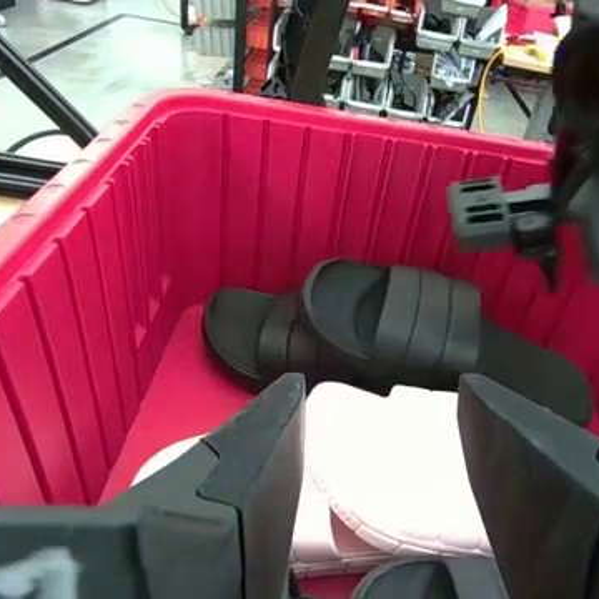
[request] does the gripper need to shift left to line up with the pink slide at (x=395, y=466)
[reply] No
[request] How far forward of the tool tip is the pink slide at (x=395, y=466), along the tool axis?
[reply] 160 mm
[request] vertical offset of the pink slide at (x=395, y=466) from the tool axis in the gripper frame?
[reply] Down by 139 mm
